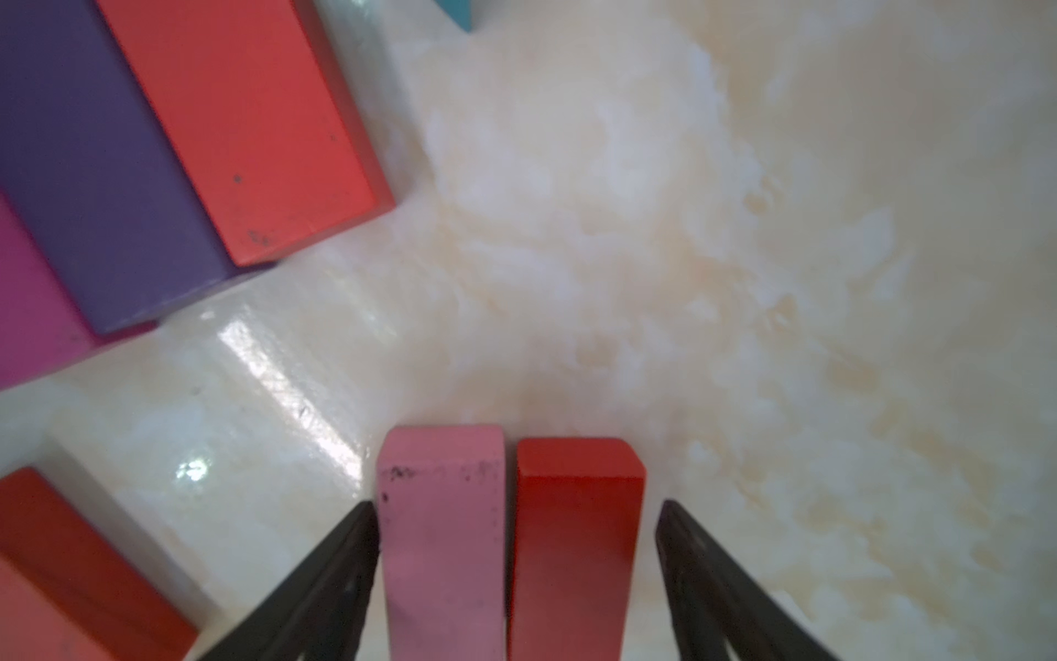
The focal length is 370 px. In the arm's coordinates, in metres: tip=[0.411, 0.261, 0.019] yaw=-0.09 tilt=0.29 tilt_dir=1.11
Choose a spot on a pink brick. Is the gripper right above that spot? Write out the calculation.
Pink brick: pixel (443, 545)
Going straight down, the gripper lands at: (518, 527)
Gap right in the picture ≈ -0.018 m
Gap up in the picture ≈ 0.004 m
Picture right, in the arm's axes = (cos(yaw), sin(yaw)) = (cos(-0.09), sin(-0.09)) = (0.996, -0.090)
Picture up, in the arm's axes = (-sin(yaw), cos(yaw)) = (0.090, 0.996)
Move = gap right × picture right + gap up × picture up = -0.018 × (0.996, -0.090) + 0.004 × (0.090, 0.996) = (-0.018, 0.006) m
Goal = tip + move = (0.411, 0.261) + (-0.018, 0.006) = (0.393, 0.267) m
Distance to move = √((-0.018)² + 0.006²) = 0.019 m
Lined up (within 0.02 m)? 0.019 < 0.02, so yes
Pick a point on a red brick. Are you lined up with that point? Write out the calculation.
Red brick: pixel (578, 545)
Going straight down, the gripper lands at: (518, 527)
Gap right in the picture ≈ 0.013 m
Gap up in the picture ≈ 0.002 m
Picture right, in the arm's axes = (cos(yaw), sin(yaw)) = (cos(-0.09), sin(-0.09)) = (0.996, -0.090)
Picture up, in the arm's axes = (-sin(yaw), cos(yaw)) = (0.090, 0.996)
Move = gap right × picture right + gap up × picture up = 0.013 × (0.996, -0.090) + 0.002 × (0.090, 0.996) = (0.013, 0.001) m
Goal = tip + move = (0.411, 0.261) + (0.013, 0.001) = (0.424, 0.262) m
Distance to move = √(0.013² + 0.001²) = 0.013 m
Lined up (within 0.02 m)? 0.013 < 0.02, so yes
